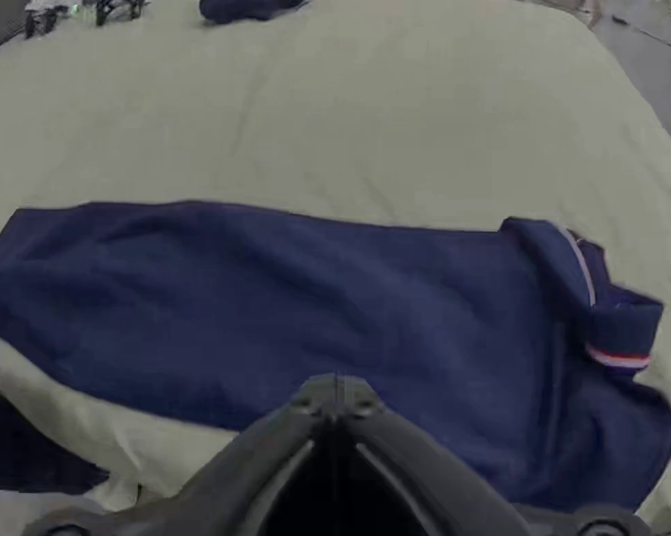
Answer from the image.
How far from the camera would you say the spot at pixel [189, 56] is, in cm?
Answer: about 60.2 cm
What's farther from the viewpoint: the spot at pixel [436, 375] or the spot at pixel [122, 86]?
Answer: the spot at pixel [122, 86]
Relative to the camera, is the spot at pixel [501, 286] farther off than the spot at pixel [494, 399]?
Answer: yep
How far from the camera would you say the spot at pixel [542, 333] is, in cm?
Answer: about 22.8 cm
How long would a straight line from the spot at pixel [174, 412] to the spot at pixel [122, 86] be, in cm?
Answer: about 56.8 cm
